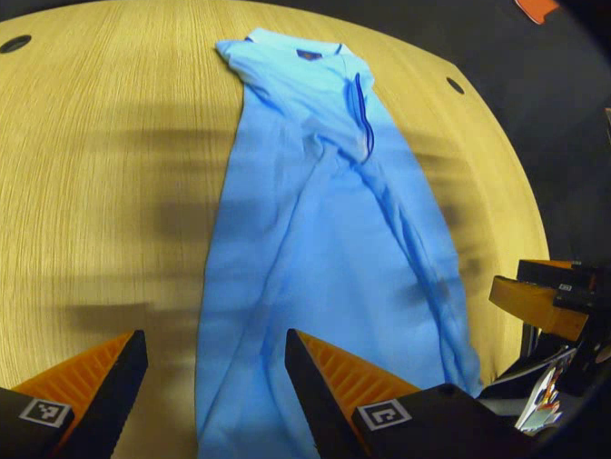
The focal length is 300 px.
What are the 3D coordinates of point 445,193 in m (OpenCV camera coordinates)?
(0.188, -0.051, 0.351)

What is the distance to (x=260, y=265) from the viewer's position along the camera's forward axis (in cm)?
21.6

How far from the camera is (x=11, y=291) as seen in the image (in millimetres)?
127

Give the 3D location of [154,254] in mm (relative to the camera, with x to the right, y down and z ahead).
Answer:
(-108, 22, 189)

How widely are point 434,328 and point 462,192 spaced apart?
8.64 inches

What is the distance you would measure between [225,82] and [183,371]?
1.050ft

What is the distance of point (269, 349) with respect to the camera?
19.6 centimetres

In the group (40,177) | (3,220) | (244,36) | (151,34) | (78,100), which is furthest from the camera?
(244,36)

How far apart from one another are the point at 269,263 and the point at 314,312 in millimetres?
57

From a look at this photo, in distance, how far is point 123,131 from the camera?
20.9 cm

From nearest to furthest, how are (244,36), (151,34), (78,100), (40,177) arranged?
(40,177), (78,100), (151,34), (244,36)

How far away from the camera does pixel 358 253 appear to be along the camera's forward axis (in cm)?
25.6

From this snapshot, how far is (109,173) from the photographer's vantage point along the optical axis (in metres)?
0.192

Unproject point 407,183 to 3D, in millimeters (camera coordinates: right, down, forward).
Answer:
(119, -57, 315)

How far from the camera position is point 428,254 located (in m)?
0.283

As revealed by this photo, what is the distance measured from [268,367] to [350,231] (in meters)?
0.146

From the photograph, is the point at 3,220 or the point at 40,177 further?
the point at 40,177

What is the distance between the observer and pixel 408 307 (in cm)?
26.0

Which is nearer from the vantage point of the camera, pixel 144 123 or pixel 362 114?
pixel 144 123

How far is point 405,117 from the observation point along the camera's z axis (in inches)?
14.89

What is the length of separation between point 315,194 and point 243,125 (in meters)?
0.100

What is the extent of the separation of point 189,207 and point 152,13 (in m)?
0.397

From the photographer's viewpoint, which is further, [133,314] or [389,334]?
[389,334]
